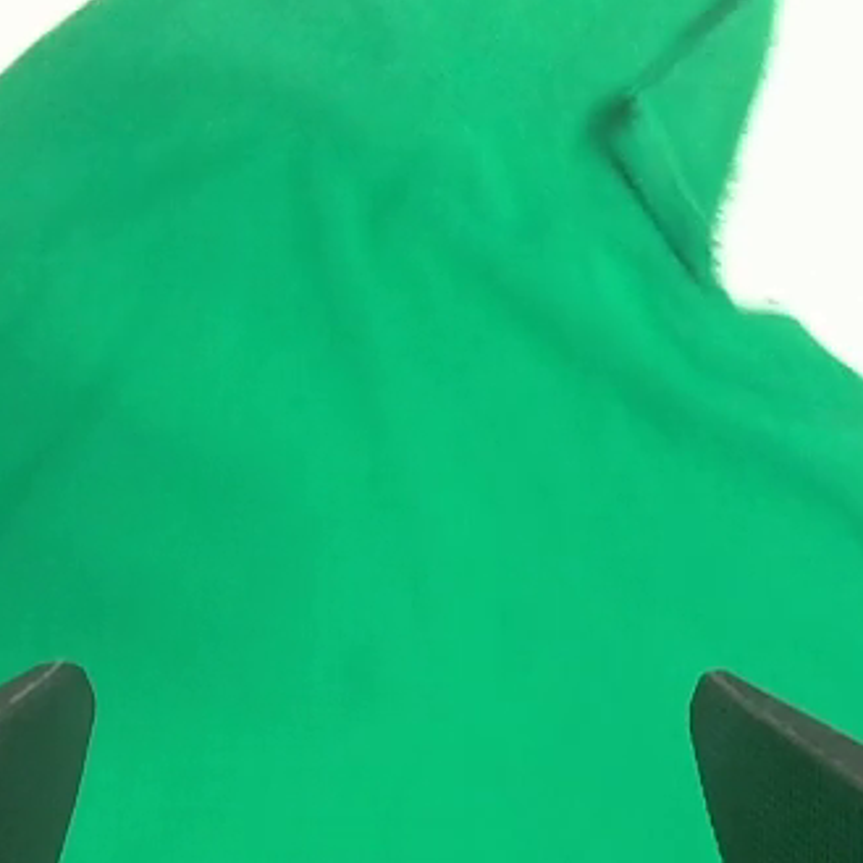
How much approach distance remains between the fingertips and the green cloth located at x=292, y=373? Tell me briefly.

The green cloth is 6 inches ahead.

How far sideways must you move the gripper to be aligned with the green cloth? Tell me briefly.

That's 1 inch left.

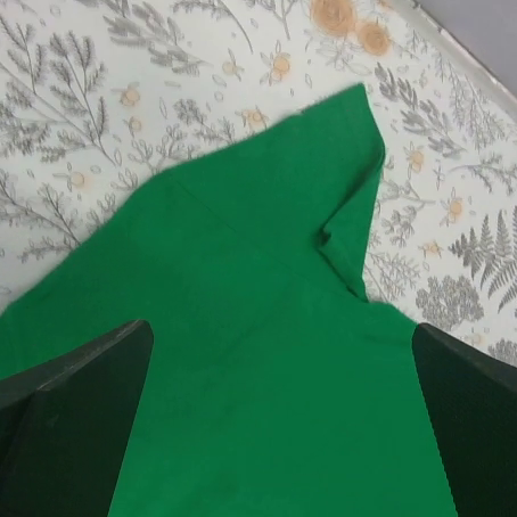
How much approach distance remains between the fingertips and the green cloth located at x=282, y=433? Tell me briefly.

The green cloth is 2 inches ahead.

